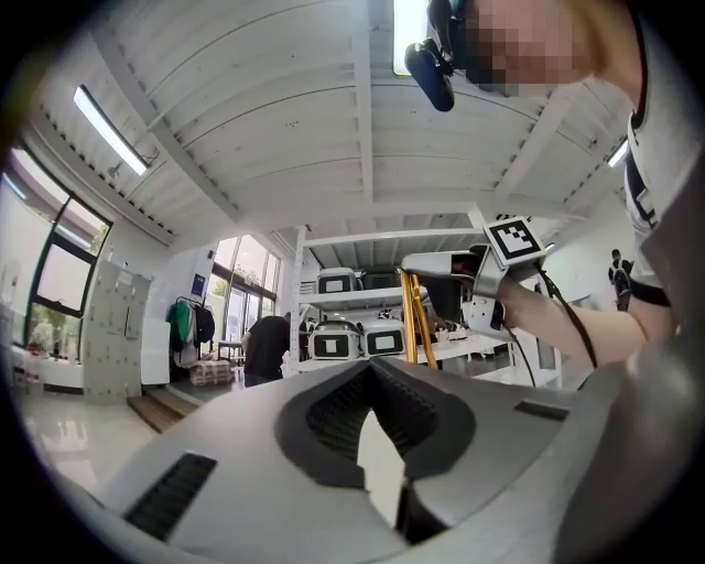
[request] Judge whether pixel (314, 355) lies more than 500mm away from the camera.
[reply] Yes.
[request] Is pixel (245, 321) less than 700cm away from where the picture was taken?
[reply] Yes.
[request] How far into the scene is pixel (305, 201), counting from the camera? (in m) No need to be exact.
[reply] 1.96m.
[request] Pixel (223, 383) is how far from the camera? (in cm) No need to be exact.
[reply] 197cm.
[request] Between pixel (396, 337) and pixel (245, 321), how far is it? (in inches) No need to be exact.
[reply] 175in.
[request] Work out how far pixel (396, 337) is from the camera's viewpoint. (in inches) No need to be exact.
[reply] 40in.
